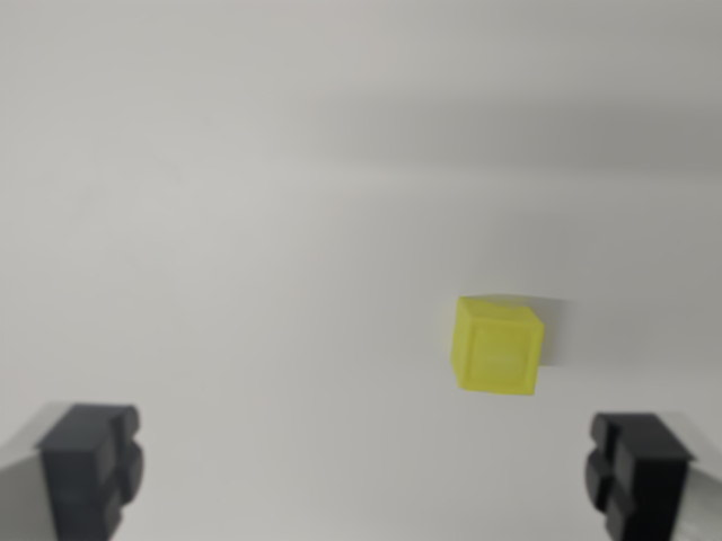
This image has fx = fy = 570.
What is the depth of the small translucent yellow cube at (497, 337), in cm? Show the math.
Actual size: about 7.1 cm
Endpoints: (490, 392), (502, 301)
Apparent size = sqrt((502 - 490)^2 + (392 - 301)^2) = 92 px
Distance = focal length * actual size / apparent size = 570 * 7.1 / 92 = 44.0 cm
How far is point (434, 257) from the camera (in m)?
0.444
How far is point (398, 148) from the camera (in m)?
0.426
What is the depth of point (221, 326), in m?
0.461
